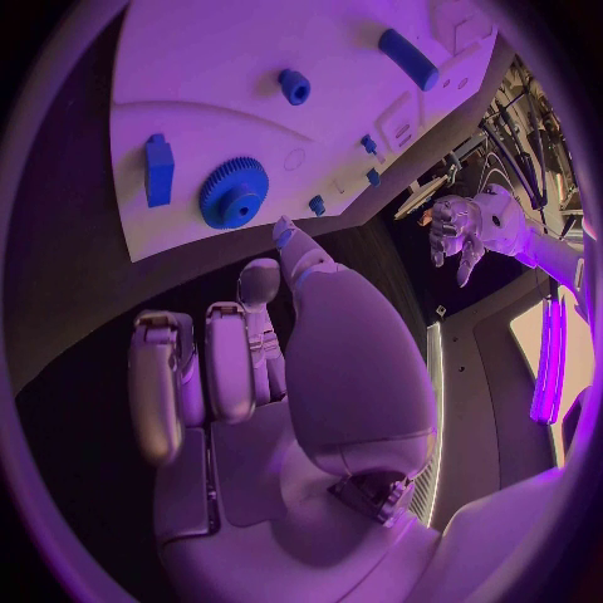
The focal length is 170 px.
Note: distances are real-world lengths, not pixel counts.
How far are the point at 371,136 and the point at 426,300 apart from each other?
286.3 cm

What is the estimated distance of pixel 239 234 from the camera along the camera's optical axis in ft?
0.667

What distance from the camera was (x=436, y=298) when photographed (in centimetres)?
216.4

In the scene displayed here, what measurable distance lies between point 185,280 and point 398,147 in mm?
358

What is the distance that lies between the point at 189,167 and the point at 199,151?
11 millimetres

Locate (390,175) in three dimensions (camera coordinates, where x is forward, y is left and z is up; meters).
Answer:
(0.320, -0.219, 0.236)

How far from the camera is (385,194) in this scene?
1.470 ft

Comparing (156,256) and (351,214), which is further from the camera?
(351,214)

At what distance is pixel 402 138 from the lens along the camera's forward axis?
0.177 meters

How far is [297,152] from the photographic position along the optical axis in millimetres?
130

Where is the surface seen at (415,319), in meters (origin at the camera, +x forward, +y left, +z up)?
(1.893, -1.547, -0.195)

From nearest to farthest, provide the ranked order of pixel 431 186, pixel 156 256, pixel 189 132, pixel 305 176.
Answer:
pixel 189 132, pixel 156 256, pixel 305 176, pixel 431 186

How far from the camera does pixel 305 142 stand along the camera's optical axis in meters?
0.123

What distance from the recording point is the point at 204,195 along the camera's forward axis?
0.103 m

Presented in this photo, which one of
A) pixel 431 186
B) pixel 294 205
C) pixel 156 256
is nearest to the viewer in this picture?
pixel 156 256

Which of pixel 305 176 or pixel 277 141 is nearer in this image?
pixel 277 141

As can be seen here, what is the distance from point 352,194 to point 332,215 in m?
0.059

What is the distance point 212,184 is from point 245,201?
0.028 m

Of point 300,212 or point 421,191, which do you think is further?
point 421,191

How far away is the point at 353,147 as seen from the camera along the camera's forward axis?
0.166 m

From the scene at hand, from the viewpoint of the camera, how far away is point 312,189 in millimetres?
206

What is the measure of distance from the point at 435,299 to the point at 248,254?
9.775 ft

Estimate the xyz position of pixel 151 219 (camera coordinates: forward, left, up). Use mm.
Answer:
(90, 105, 47)
